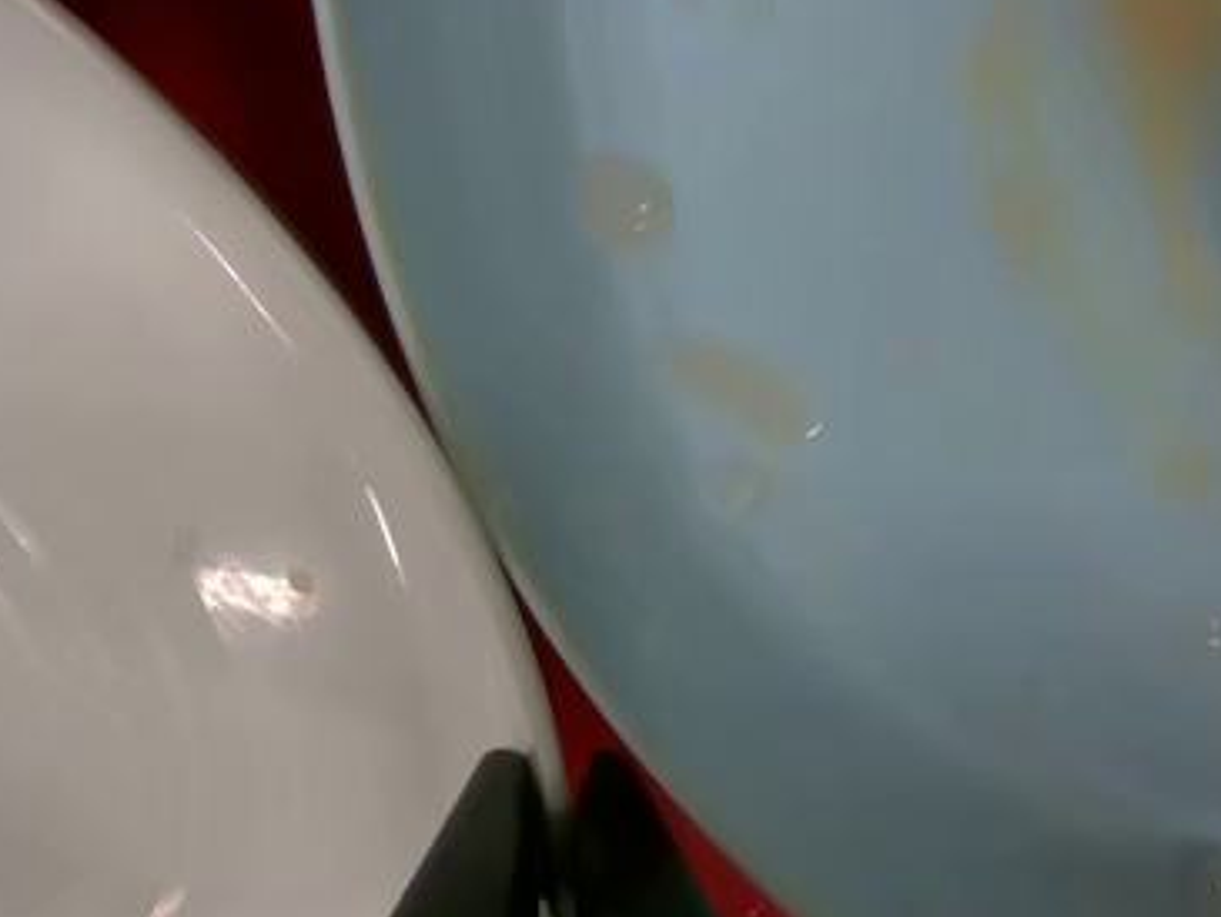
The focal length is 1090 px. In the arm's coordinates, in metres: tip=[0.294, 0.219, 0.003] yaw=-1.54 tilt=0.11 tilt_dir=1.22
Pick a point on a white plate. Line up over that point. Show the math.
White plate: pixel (18, 677)
Where the gripper would land: (570, 694)
Gap right in the image ≈ -0.059 m
Gap up in the image ≈ -0.002 m
Image right, in the arm's axes = (cos(yaw), sin(yaw)) = (cos(-1.54), sin(-1.54)) = (0.031, -1.000)
Image up, in the arm's axes = (-sin(yaw), cos(yaw)) = (1.000, 0.031)
Move = gap right × image right + gap up × image up = -0.059 × (0.031, -1.000) + (-0.002) × (1.000, 0.031) = (-0.004, 0.059) m
New position = tip + move = (0.294, 0.219) + (-0.004, 0.059) = (0.290, 0.278) m
Distance to move = √((-0.004)² + 0.059²) = 0.059 m
Lined up before moving (within 0.02 m)? 0.059 ≥ 0.02, so no
